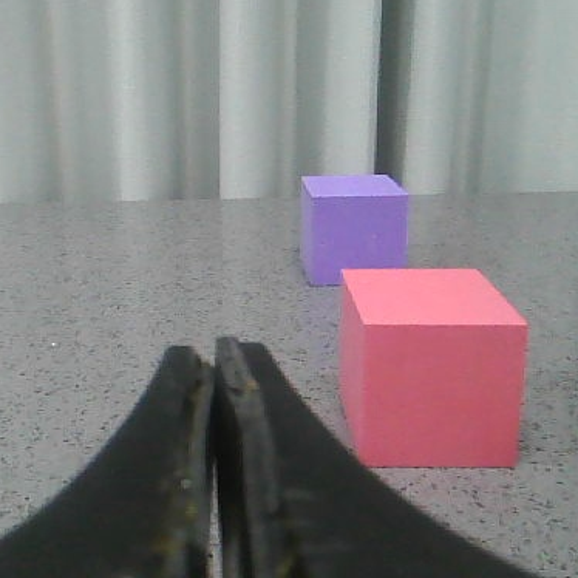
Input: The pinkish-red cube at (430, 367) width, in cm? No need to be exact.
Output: It measures about 8 centimeters.
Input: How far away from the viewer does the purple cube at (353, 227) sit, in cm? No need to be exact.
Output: It's 48 centimeters away.
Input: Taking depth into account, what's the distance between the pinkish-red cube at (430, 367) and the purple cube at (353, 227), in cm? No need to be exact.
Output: About 20 centimeters.
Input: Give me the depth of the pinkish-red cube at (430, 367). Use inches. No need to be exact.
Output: Roughly 11 inches.
